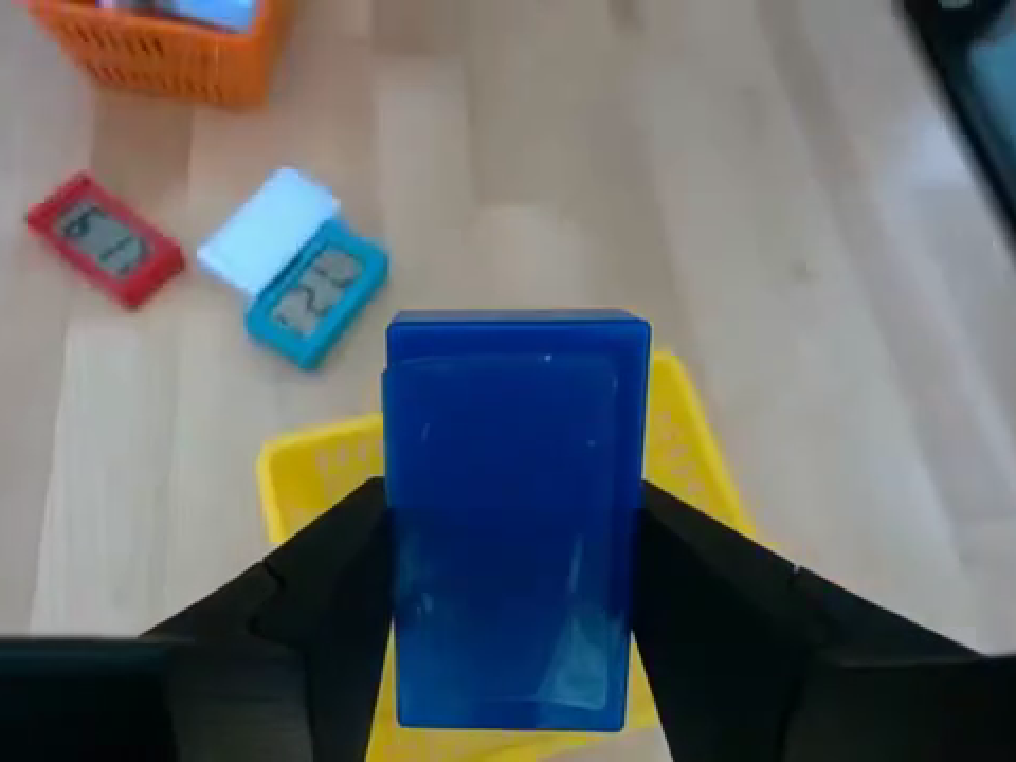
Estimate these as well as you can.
Turn the image a quarter turn anticlockwise: which of the red digital timer or the blue block seen at (511, 384) is then nearer the right-hand edge?
a) the red digital timer
b) the blue block
Answer:
b
Picture this frame reflected across its vertical center line. On which side of the red digital timer, right or left, does the blue block seen at (511, 384) land?
a) right
b) left
Answer:
b
To centre the red digital timer by extending the frame, which side should I extend, right or left?
a) left
b) right
Answer:
a
If someone wrongly assumed the red digital timer and the blue block seen at (511, 384) were equally far from the camera, would they underestimate or overestimate how big the red digital timer is compared with the blue block seen at (511, 384)?
a) overestimate
b) underestimate
Answer:
b
To drag the yellow tray seen at (318, 462) toward the middle of the image, which side of it do you hold, left or right?
a) left
b) right
Answer:
b
To move the yellow tray seen at (318, 462) toward the middle of the image, do I slide it right or left?
a) left
b) right
Answer:
b
